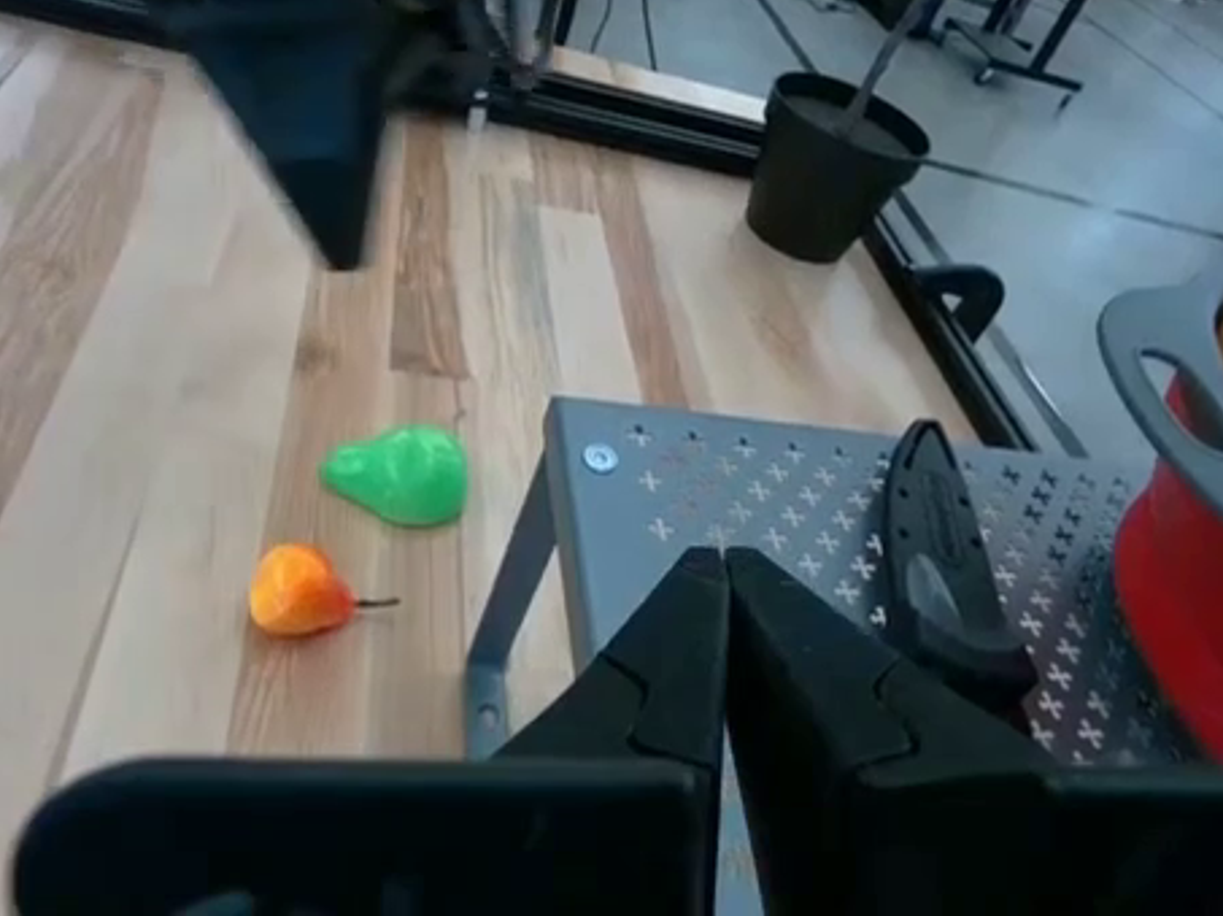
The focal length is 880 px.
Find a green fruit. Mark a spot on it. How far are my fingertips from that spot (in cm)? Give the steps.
Where the fingertips would meet: at (726, 585), depth ≈ 10.9 cm
Green fruit: at (398, 471), depth ≈ 36.3 cm
Ahead = object depth - fingertip depth = 36.3 - 10.9 = 25.4 cm
Right of the fingertips ≈ -11.1 cm
Down from the fingertips ≈ -0.4 cm
Distance = √(ahead² + right² + down²) = √(25.4² + (-11.1)² + (-0.4)²) = 27.7 cm
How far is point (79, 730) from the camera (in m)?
0.269
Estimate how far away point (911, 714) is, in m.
0.064
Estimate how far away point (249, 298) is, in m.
0.431
